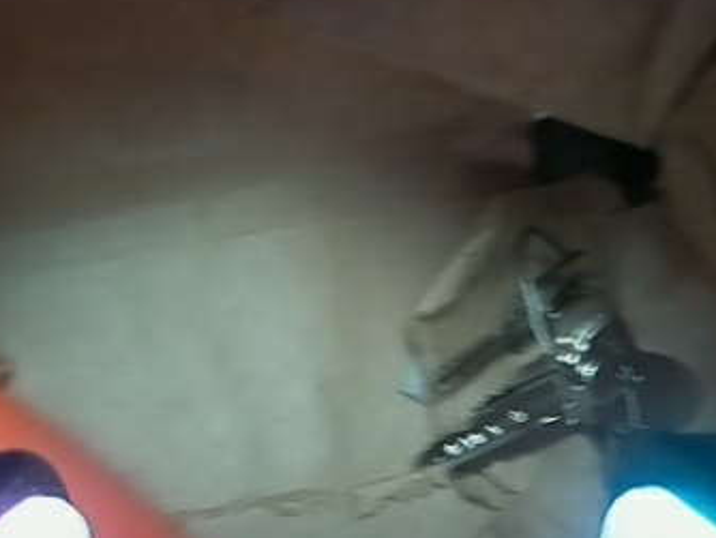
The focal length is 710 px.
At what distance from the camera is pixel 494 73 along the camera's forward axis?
135mm

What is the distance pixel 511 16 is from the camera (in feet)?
0.386

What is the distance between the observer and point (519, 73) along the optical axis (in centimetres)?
13.1

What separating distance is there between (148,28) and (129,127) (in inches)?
1.01

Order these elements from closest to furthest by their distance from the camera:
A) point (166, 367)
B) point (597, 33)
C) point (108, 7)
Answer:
point (597, 33)
point (108, 7)
point (166, 367)

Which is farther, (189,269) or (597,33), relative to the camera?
(189,269)

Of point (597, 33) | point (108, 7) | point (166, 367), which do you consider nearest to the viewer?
point (597, 33)

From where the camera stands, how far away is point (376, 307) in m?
0.173

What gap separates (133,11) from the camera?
13.5 cm

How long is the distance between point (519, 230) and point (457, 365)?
0.120 ft

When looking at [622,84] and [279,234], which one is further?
[279,234]

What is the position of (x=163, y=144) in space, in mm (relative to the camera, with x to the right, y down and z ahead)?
(-45, -29, 162)

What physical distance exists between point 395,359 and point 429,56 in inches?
2.80

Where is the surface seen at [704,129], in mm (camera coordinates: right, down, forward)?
(61, -24, 124)

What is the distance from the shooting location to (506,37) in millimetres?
124

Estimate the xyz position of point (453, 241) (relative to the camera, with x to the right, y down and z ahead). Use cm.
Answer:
(2.4, -0.7, 18.1)

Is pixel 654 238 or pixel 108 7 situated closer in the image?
pixel 108 7

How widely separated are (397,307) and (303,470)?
0.146 ft

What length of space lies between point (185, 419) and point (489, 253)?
81 mm

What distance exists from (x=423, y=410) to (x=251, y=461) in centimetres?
4.2

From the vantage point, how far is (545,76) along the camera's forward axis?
0.128 m

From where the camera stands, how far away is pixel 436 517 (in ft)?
0.528

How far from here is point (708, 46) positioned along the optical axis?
0.101 m
